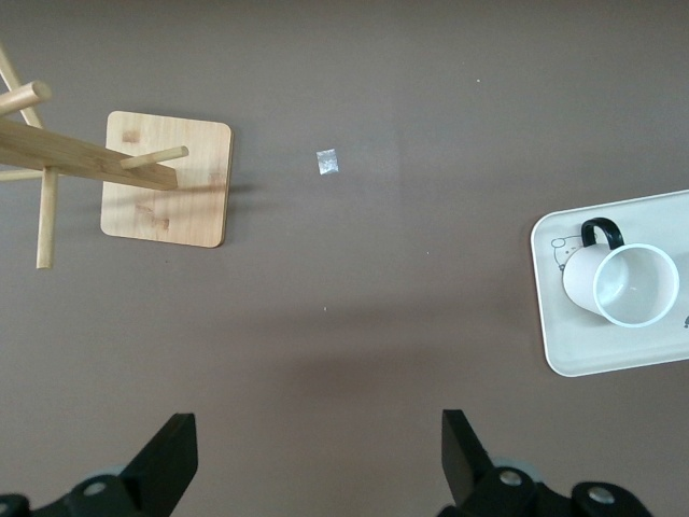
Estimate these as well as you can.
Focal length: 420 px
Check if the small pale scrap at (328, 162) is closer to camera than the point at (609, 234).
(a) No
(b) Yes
a

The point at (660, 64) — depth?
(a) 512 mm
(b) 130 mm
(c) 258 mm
a

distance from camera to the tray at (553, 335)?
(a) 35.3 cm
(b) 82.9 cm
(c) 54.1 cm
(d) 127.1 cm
c

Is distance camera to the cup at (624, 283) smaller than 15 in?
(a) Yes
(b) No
b

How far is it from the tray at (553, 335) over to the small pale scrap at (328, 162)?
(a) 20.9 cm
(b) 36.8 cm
b

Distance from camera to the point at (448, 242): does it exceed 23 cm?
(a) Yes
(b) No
a

